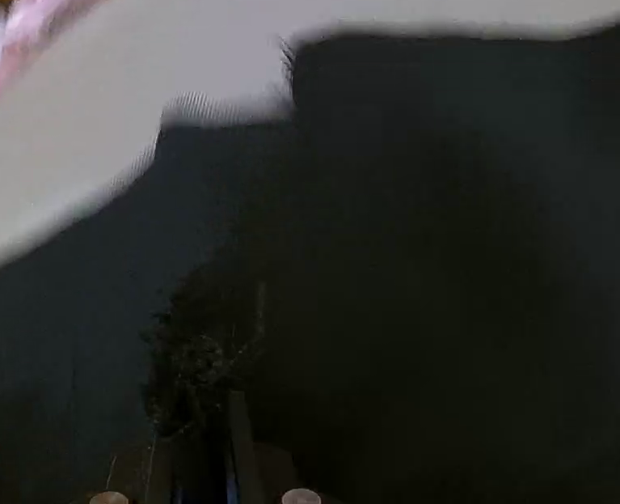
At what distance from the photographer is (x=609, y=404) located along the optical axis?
0.11 m

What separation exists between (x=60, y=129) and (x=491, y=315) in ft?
1.23

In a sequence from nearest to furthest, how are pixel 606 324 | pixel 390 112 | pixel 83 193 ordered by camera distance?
1. pixel 606 324
2. pixel 390 112
3. pixel 83 193

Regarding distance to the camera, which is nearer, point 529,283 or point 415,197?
point 529,283

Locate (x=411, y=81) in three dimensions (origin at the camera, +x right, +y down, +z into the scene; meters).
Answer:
(0.042, -0.067, 0.187)

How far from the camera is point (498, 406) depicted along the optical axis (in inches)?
4.99

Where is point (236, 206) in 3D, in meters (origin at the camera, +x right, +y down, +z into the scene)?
(-0.030, -0.019, 0.205)

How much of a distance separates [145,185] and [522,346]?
19.7 centimetres

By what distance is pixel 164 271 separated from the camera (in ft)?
0.70

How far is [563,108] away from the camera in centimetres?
15.0

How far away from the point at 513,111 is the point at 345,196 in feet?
0.23

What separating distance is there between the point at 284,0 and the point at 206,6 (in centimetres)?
7.9

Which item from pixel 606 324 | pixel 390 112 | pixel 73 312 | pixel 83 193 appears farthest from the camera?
pixel 83 193

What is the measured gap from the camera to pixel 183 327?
19.4 cm

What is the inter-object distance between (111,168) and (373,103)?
0.19 m

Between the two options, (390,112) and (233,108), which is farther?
(233,108)

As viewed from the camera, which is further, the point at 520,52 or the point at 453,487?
the point at 520,52

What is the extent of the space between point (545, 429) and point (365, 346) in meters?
0.06

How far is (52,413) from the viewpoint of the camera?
8.43 inches

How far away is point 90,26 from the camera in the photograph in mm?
436

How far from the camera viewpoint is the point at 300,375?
159mm

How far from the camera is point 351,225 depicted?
0.17 metres

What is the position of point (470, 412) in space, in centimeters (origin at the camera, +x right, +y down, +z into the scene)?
(4.7, 4.3, 13.0)
